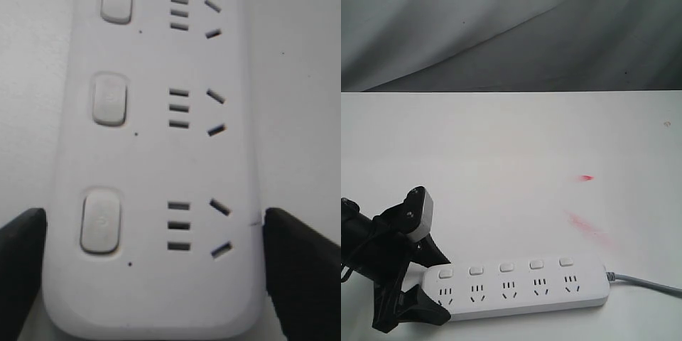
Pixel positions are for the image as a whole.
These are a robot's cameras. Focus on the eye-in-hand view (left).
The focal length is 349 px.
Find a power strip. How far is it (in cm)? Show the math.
Location: (154, 164)
Edges: (54, 170), (256, 170)
Span in pixels = 256 − 54 = 202 px
Real span ≈ 7.0 cm
Depth = focal length × real span ÷ span in pixels = 349 × 7.0 ÷ 202 = 12.1 cm
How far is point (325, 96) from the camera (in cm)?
17.5
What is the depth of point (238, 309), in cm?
10.7
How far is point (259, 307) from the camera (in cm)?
11.0
